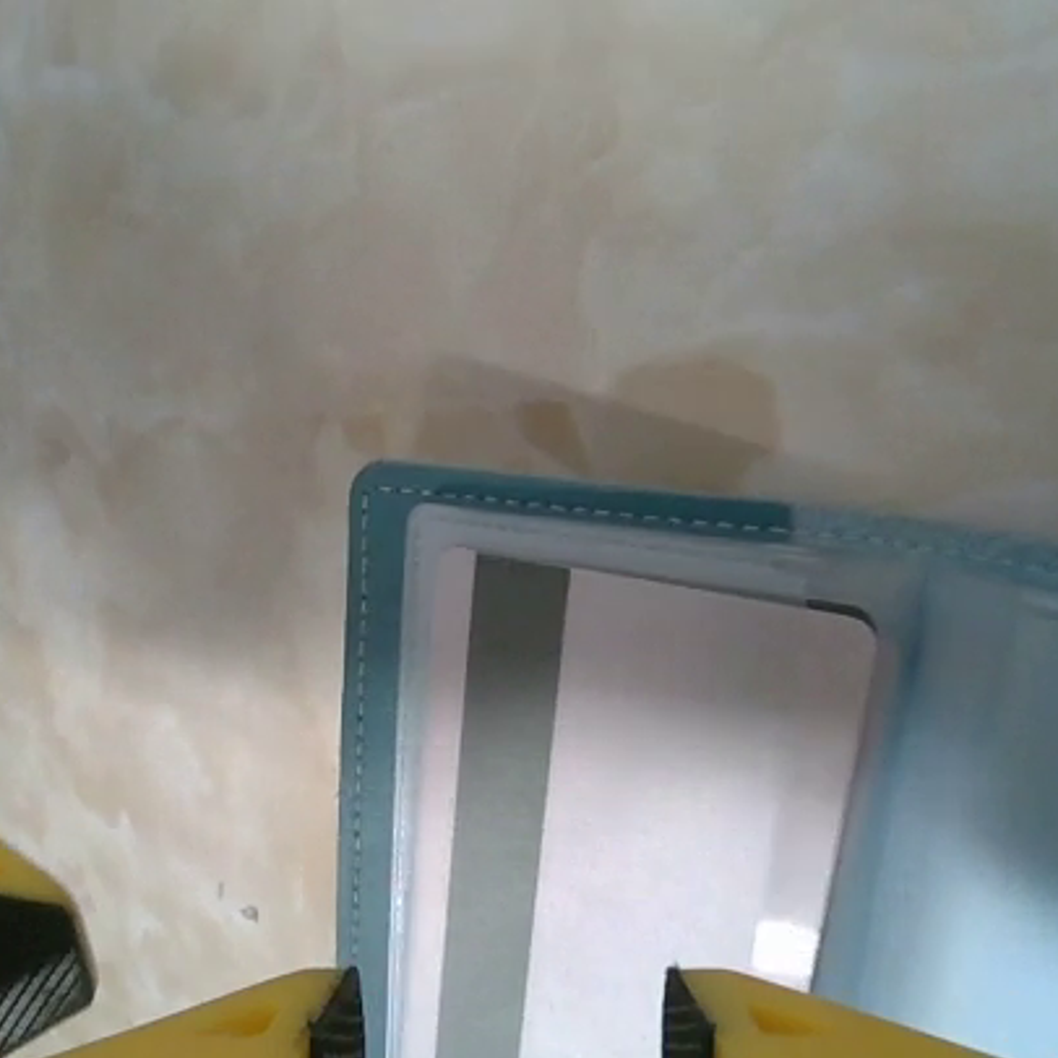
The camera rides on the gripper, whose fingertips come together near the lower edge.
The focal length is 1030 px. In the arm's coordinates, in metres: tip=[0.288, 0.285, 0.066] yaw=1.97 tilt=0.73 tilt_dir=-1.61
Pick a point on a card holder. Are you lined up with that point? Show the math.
Card holder: pixel (996, 790)
Going straight down, the gripper lands at: (721, 879)
Offset right in the image ≈ 0.028 m
Offset up in the image ≈ 0.015 m
Image right, in the arm's axes = (cos(yaw), sin(yaw)) = (cos(1.97), sin(1.97)) = (-0.389, 0.921)
Image up, in the arm's axes = (-sin(yaw), cos(yaw)) = (-0.921, -0.389)
Move = offset right × image right + offset up × image up = 0.028 × (-0.389, 0.921) + 0.015 × (-0.921, -0.389) = (-0.025, 0.020) m
Target = tip + move = (0.288, 0.285) + (-0.025, 0.020) = (0.263, 0.305) m
Length of the move = √((-0.025)² + 0.020²) = 0.032 m
Lined up (within 0.02 m)? 0.032 ≥ 0.02, so no
